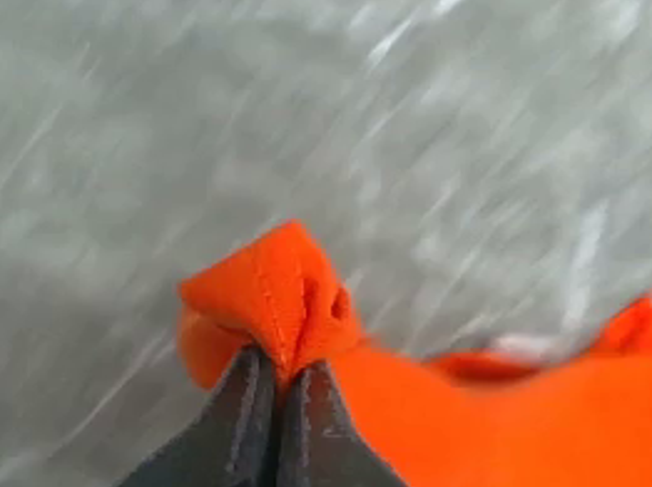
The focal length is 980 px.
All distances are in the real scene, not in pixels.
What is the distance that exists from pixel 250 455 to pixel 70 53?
0.280 meters

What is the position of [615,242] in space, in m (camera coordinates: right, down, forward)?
(0.144, -0.001, 0.482)

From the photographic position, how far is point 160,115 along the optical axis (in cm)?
36.9

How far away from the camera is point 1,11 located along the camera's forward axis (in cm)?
34.0

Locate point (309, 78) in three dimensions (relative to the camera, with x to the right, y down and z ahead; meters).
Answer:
(-0.007, -0.067, 0.399)

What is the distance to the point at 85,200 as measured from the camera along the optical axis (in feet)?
1.166

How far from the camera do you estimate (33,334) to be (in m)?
0.347

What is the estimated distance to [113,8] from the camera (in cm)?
35.9

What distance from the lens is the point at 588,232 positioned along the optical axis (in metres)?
0.474

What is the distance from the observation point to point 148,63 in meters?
0.366

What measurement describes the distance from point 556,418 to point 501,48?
0.561 ft

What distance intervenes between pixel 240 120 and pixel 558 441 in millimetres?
203

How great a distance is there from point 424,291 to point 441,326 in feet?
0.060

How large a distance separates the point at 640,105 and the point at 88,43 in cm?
27.9

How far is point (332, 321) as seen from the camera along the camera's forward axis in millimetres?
152

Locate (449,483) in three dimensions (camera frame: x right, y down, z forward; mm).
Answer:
(51, 99, 400)

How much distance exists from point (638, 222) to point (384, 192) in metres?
0.151

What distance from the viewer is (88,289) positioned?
35.6cm
